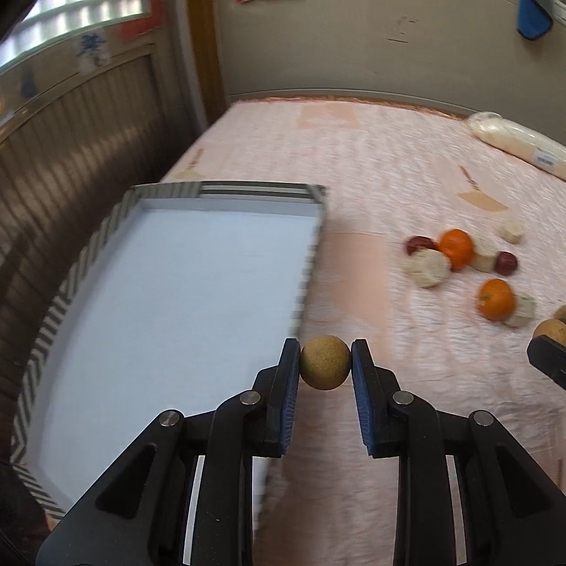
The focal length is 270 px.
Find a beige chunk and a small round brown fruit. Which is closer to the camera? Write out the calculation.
Beige chunk: at (427, 268), depth ~ 19.4 cm
Small round brown fruit: at (326, 356), depth ~ 10.9 cm
Comparison: 10.9 < 19.4
Answer: small round brown fruit
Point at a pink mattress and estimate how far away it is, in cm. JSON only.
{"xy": [389, 166], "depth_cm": 30.9}
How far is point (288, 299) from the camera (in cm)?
19.5
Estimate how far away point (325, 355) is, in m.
0.110
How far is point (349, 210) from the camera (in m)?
0.255
